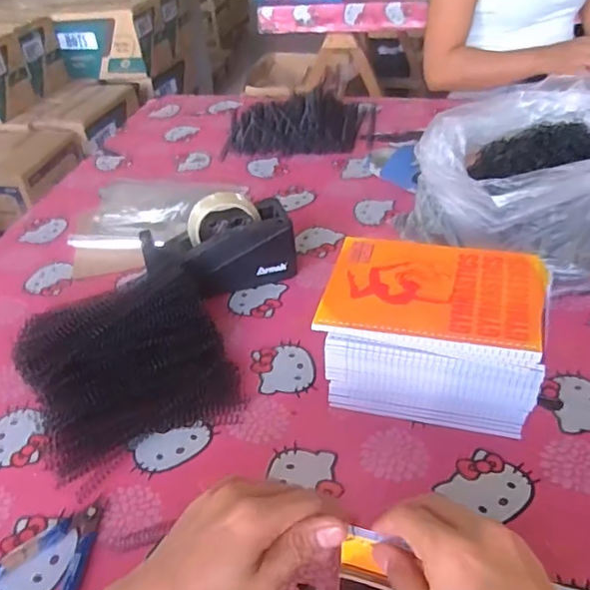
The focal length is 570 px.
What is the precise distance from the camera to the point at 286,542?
12.79 inches

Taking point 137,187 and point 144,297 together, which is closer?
point 144,297

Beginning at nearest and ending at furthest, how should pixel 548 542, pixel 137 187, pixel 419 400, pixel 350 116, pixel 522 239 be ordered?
pixel 548 542, pixel 419 400, pixel 522 239, pixel 137 187, pixel 350 116

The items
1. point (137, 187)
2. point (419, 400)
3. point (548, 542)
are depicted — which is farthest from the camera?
point (137, 187)

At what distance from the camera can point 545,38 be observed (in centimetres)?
127.0

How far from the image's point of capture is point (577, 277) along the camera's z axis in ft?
2.189

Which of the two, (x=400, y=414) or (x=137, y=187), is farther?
(x=137, y=187)

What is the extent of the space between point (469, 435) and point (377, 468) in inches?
4.11

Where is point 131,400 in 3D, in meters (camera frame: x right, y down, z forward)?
(-0.183, 0.119, 0.633)

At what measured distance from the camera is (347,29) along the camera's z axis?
87.32 inches

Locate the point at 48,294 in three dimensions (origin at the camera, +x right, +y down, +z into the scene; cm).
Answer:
(-36.4, -0.1, 84.4)

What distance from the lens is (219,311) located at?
0.761 meters

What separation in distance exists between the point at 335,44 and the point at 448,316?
2.013 m

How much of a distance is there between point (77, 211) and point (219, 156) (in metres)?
0.299

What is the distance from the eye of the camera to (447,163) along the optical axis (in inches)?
28.34

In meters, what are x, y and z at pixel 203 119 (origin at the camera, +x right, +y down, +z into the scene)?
(-0.206, -0.393, 1.311)

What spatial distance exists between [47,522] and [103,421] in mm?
114

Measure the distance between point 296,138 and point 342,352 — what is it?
67.7 centimetres

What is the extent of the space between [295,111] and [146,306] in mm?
704

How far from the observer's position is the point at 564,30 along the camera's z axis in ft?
4.178

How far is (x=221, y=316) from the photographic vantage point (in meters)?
0.752

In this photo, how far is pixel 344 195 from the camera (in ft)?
3.253

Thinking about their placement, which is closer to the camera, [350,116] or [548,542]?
[548,542]
